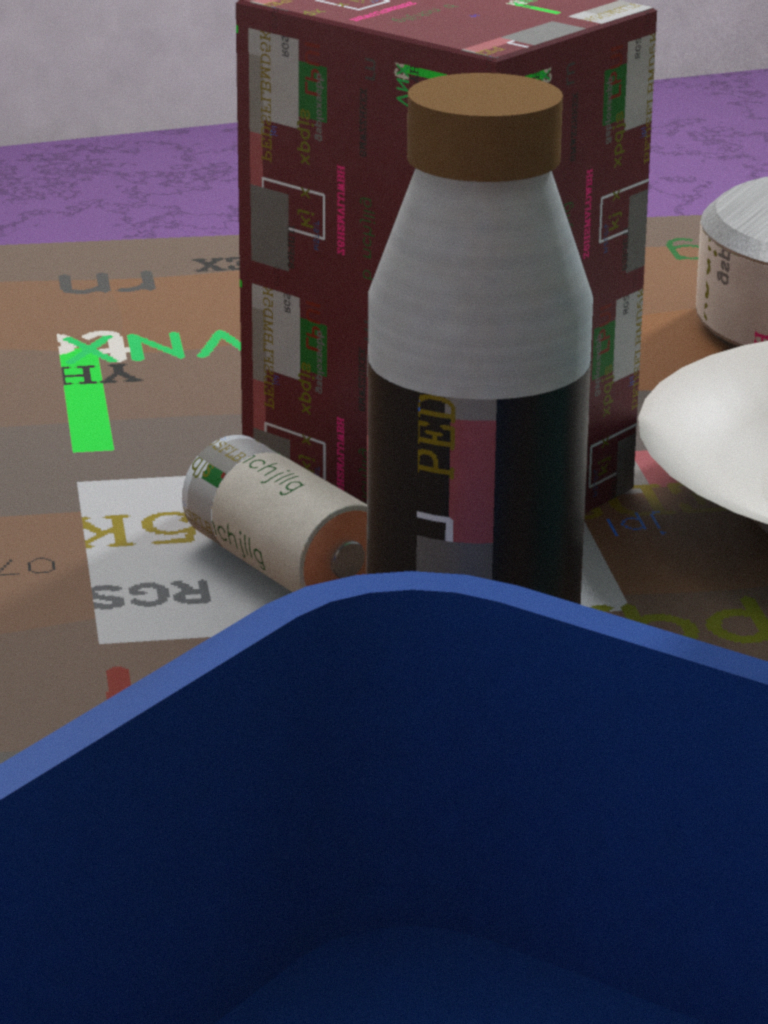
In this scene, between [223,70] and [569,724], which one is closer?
[569,724]

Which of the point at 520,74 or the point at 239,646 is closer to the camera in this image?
the point at 239,646

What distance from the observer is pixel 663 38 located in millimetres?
3587

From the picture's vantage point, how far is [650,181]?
10.542 feet

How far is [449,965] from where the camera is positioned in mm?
498

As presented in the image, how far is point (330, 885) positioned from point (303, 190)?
0.211 metres

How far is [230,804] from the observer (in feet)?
1.536

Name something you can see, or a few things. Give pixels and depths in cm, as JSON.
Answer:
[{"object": "battery", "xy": [275, 514], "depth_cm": 63.1}]

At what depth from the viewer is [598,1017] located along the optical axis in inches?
19.05

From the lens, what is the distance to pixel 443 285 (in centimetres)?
53.4

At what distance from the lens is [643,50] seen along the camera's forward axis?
646 millimetres

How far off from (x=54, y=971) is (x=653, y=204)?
108.43 inches

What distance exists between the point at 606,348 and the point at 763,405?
0.223 feet

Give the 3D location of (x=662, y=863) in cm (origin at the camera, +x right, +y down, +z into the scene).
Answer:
(4.8, 6.0, 47.6)

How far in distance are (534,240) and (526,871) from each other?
123mm

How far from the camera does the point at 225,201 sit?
10.281 ft

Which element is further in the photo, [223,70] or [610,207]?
[223,70]

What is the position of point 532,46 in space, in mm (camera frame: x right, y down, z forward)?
(33, -103, 614)
